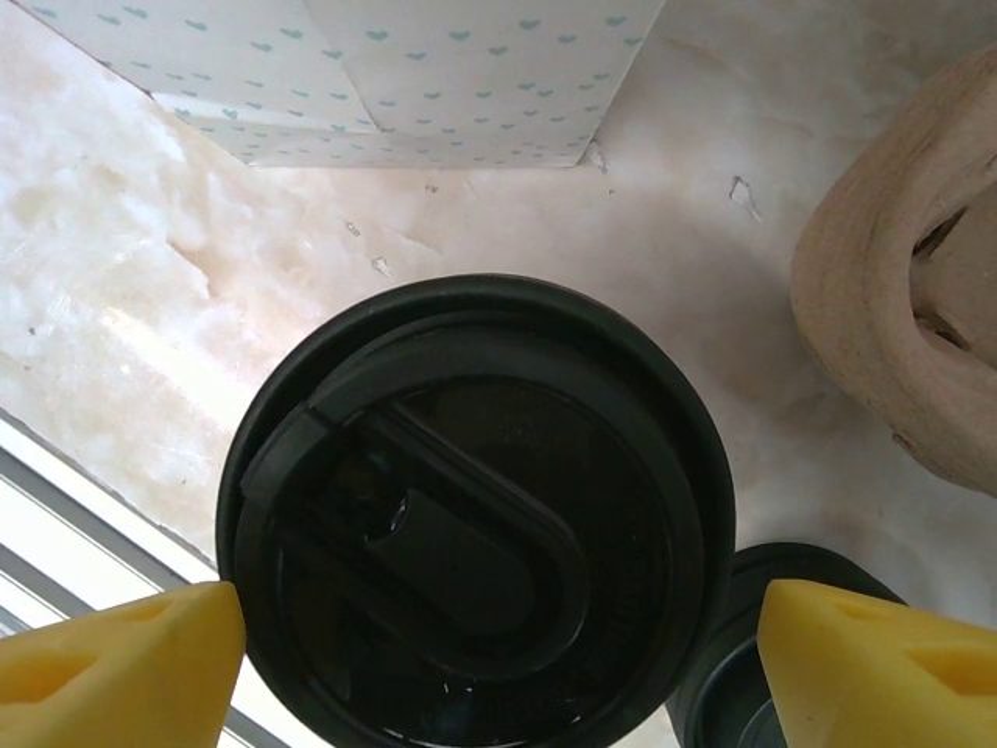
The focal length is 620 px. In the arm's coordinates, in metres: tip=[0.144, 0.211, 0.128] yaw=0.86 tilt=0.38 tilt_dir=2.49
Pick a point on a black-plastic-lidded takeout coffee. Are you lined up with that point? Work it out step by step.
Black-plastic-lidded takeout coffee: at (475, 502)
Going straight down, the gripper lands at: (503, 595)
Offset right in the picture ≈ -0.004 m
Offset up in the picture ≈ 0.016 m
Picture right, in the arm's axes = (cos(yaw), sin(yaw)) = (cos(0.86), sin(0.86)) = (0.652, 0.758)
Picture up, in the arm's axes = (-sin(yaw), cos(yaw)) = (-0.758, 0.652)
Move = offset right × picture right + offset up × picture up = -0.004 × (0.652, 0.758) + 0.016 × (-0.758, 0.652) = (-0.015, 0.007) m
New position = tip + move = (0.144, 0.211) + (-0.015, 0.007) = (0.129, 0.218) m
Distance to move = √((-0.015)² + 0.007²) = 0.017 m
Lined up (within 0.02 m)? 0.017 < 0.02, so yes
